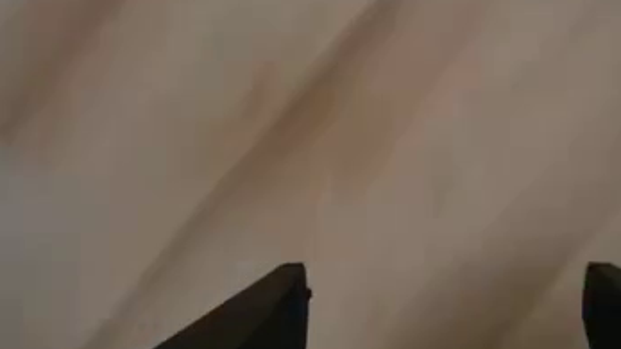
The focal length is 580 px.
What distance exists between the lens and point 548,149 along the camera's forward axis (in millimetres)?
233

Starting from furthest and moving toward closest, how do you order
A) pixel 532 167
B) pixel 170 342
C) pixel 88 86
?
pixel 532 167 → pixel 88 86 → pixel 170 342

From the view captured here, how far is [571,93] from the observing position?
9.05 inches

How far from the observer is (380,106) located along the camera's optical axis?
222 mm

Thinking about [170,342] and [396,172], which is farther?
[396,172]

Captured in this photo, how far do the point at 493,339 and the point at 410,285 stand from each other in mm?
48

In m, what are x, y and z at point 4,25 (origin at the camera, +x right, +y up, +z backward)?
(-0.097, 0.048, -0.205)

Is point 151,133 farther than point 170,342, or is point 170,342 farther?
point 151,133

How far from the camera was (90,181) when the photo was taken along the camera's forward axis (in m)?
0.22

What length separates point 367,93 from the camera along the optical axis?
22.1 cm

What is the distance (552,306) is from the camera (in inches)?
9.66

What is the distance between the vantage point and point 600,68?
229mm

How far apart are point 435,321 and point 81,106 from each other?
0.519 feet

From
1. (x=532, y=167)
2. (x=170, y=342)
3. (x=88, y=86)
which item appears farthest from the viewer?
(x=532, y=167)

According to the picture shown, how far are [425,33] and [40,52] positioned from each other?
13.3cm

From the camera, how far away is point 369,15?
21.6cm

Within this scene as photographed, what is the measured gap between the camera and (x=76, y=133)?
21.3cm

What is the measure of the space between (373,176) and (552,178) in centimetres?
7.8

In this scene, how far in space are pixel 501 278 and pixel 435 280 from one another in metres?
0.03

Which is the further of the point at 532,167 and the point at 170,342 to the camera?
the point at 532,167

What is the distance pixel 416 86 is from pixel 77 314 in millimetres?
151

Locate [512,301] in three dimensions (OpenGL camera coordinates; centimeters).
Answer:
(8.9, -5.6, -24.3)

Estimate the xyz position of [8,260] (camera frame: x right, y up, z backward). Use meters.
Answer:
(-0.103, -0.030, -0.218)
